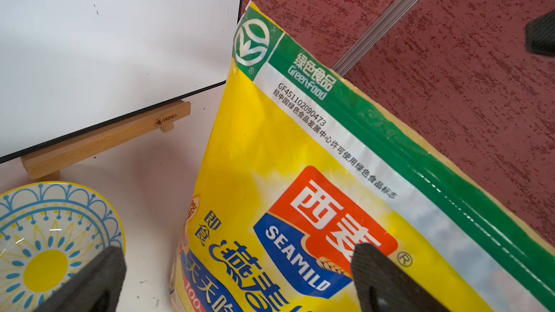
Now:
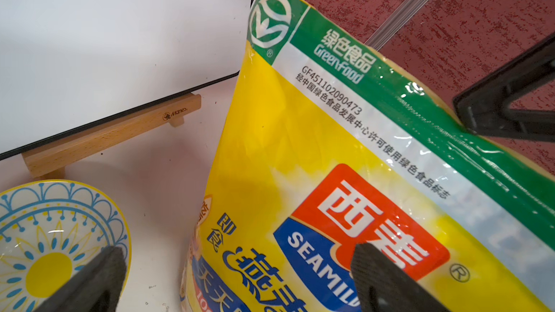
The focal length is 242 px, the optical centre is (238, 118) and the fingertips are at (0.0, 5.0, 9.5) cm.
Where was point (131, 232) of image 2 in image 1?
[125, 229]
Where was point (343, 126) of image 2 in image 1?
[310, 134]
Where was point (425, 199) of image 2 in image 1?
[377, 198]
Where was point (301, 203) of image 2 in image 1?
[276, 200]
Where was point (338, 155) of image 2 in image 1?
[307, 159]
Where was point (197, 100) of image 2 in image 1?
[187, 107]
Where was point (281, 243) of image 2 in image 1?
[260, 235]
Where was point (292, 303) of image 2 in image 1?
[269, 288]
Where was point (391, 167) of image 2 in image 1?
[349, 170]
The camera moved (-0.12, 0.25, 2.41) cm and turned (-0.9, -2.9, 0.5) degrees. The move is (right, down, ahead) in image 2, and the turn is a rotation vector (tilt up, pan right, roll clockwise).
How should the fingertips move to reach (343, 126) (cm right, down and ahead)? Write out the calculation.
Match in image 1: (310, 134)
Lens distortion: small
Corrected for the turn = (310, 134) rotated by (0.9, 2.9, -0.5) degrees = (324, 130)
Shift in x = 324 − 343 = -19 px
Pixels from centre = 324 − 238 = 86 px
Depth = (focal length × move right − pixels from centre × move ahead) ÷ shift = (242 × (-0.12) − 86 × 2.41) ÷ (-19) = (-29.04 − 207.26) ÷ (-19) = -236.3 ÷ (-19) = 12.4 cm
Right of the camera = (x − centre x) × depth ÷ focal length = (343 − 238) × 12.4 ÷ 242 = 5.4 cm
Down from the camera = (y − centre y) × depth ÷ focal length = (126 − 118) × 12.4 ÷ 242 = 0.4 cm
From the fingertips = (right, down, depth) − fingertips = (5.4, 0.4, 12.4) − (0.0, 5.0, 9.5) = (5.4, -4.6, 2.9) cm
Would the fingertips close on that exact spot? no
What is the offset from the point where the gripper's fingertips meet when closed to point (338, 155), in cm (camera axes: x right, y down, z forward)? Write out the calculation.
Match in image 1: (307, 159)
Lens distortion: small
Corrected for the turn = (307, 159) rotated by (0.9, 2.9, -0.5) degrees = (321, 155)
Shift in x = 321 − 338 = -17 px
Pixels from centre = 321 − 238 = 83 px
Depth = (focal length × move right − pixels from centre × move ahead) ÷ shift = (242 × (-0.12) − 83 × 2.41) ÷ (-17) = (-29.04 − 200.03) ÷ (-17) = -229.07 ÷ (-17) = 13.5 cm
Right of the camera ≈ 5.6 cm
Down from the camera ≈ 1.9 cm
From the fingertips = (right, down, depth) − fingertips = (5.6, 1.9, 13.5) − (0.0, 5.0, 9.5) = (5.6, -3.1, 4.0) cm
Would the fingertips close on that exact spot? no
